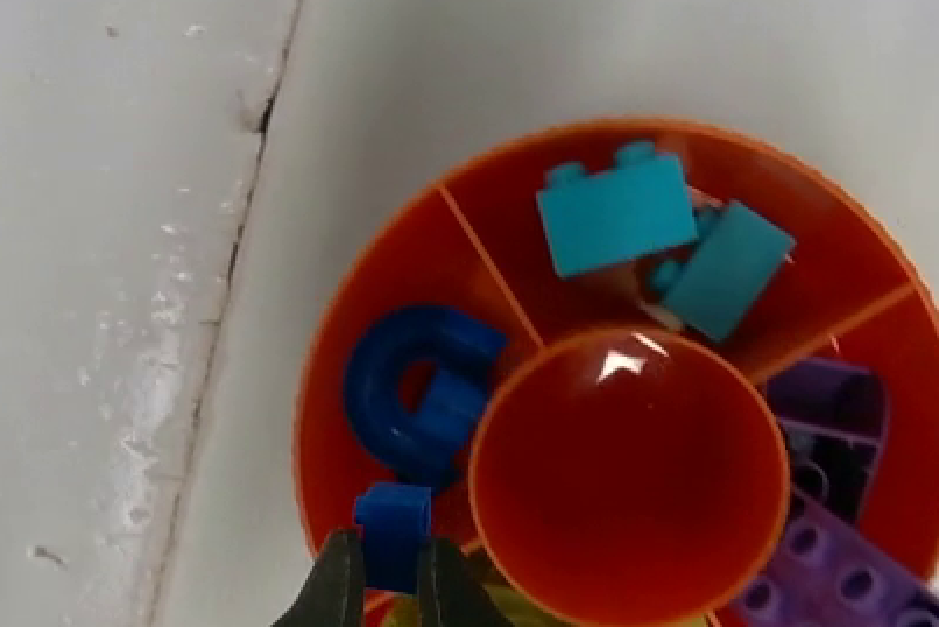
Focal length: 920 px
If only the left half of the picture were blacked out, would the round cup be mostly blacked out too? no
If a detector's box slid from the round cup onto the small blue lego seen at column 394, row 516 by mistake, did it slide left or right? left
